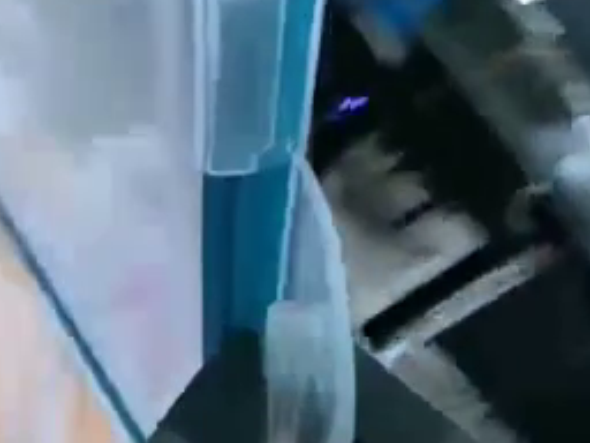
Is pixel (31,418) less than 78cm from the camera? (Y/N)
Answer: Y
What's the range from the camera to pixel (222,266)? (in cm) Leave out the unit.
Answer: 9.5
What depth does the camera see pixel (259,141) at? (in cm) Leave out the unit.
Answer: 9.0
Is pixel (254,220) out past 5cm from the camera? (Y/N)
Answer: Y
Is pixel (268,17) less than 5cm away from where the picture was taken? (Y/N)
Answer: N
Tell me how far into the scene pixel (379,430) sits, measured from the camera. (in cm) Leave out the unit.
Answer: 7.4
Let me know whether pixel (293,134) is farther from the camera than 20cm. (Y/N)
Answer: N
